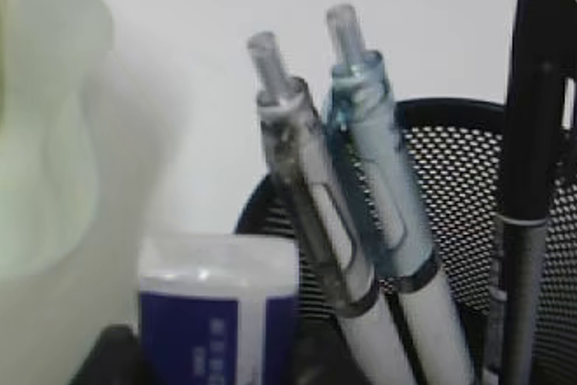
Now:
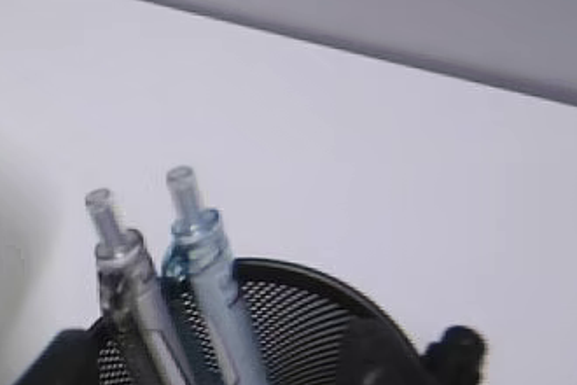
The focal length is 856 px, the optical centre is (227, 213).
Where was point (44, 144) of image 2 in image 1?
[174, 36]
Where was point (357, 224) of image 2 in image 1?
hidden
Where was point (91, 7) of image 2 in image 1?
out of view
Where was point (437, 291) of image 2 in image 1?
out of view
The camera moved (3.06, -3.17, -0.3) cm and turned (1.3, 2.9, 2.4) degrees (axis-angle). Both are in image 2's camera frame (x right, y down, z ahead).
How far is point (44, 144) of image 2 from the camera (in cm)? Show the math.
Same point in image 1: (174, 36)
Lens distortion: small
Corrected for the turn = (174, 36) rotated by (-1.3, -2.9, -2.4) degrees = (124, 59)
Disparity in y = 59 - 144 = -85 px
Pixels from centre = 59 - 213 = -154 px
Depth = (focal length * move down - pixels from centre * move ahead) / disparity = (856 * (-3.17) - (-154) * (-0.3)) / (-85) = (-2713.52 - 46.2) / (-85) = -2759.72 / (-85) = 32.5 cm
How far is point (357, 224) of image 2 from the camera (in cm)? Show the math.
Same point in image 1: hidden, so can't triangulate
Estimated depth ~ 29.2 cm
